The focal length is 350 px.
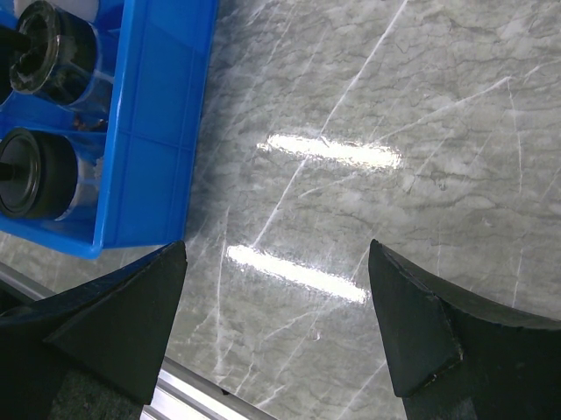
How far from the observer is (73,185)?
0.766 feet

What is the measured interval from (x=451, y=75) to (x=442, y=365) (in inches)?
7.68

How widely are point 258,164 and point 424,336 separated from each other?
20.9cm

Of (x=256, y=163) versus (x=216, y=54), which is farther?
(x=216, y=54)

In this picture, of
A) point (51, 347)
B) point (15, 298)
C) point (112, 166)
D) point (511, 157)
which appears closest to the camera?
point (51, 347)

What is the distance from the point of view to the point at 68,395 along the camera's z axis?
0.240ft

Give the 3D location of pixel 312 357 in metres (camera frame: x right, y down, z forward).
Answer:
(0.018, 0.108, 0.249)

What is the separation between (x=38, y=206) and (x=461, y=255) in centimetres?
27.1

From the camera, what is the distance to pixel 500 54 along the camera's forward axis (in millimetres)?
205

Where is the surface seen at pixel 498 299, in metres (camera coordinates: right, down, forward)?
(0.123, 0.053, 0.199)

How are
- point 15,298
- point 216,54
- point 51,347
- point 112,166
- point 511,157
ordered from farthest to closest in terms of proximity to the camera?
point 15,298
point 216,54
point 112,166
point 511,157
point 51,347

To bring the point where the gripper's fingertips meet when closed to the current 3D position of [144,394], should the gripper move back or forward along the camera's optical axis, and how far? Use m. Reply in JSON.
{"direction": "back", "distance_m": 0.041}

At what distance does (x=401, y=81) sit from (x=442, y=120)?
38 mm

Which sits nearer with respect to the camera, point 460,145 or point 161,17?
point 460,145

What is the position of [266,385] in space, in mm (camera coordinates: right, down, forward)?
(-16, 137, 265)

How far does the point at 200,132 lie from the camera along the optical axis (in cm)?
30.5

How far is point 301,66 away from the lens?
264 mm

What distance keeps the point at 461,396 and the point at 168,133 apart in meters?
0.255

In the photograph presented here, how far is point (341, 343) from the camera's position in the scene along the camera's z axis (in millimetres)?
240

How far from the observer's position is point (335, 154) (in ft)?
0.815

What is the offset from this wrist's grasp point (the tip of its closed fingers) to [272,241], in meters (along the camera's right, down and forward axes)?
(-0.006, 0.008, 0.119)

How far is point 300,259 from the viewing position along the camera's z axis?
0.257 m

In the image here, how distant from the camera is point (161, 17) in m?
0.246

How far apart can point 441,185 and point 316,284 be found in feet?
0.358

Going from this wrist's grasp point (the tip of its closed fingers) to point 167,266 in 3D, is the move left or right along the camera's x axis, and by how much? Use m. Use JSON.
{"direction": "left", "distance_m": 0.039}

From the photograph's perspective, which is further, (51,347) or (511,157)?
(511,157)

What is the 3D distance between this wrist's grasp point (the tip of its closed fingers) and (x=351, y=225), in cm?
10.5
